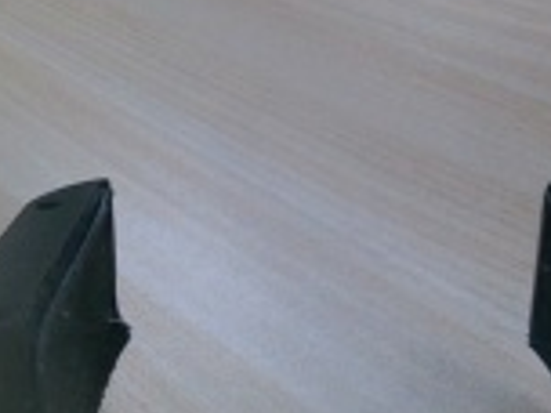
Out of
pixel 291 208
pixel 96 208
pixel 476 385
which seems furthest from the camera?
pixel 291 208

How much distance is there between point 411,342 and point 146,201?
66mm

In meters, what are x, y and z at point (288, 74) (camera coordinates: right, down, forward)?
(0.003, -0.031, 0.184)

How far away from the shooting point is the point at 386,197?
0.523 ft

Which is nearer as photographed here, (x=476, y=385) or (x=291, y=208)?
(x=476, y=385)

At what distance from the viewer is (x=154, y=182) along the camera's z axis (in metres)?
0.174

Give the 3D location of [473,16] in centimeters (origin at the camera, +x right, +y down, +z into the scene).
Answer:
(4.6, -4.4, 18.2)

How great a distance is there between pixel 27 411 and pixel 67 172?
0.118 metres

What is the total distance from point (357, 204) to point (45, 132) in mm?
81

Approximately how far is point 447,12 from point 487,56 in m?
0.017

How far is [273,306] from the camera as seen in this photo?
151mm

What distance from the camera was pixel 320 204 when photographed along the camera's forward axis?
16.2cm

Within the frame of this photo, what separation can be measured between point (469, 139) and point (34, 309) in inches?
4.44

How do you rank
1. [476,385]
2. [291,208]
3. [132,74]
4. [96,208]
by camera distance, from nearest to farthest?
[96,208] < [476,385] < [291,208] < [132,74]

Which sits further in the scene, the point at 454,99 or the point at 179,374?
the point at 454,99

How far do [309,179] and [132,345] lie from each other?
1.95 inches

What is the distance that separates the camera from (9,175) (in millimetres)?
186

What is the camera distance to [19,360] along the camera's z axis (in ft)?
0.224

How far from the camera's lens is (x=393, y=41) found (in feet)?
0.600

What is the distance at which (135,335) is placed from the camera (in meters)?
0.154

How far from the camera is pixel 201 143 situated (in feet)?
0.585

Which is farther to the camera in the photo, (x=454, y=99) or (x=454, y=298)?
(x=454, y=99)

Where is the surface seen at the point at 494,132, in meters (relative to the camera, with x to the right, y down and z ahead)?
(0.045, -0.015, 0.163)
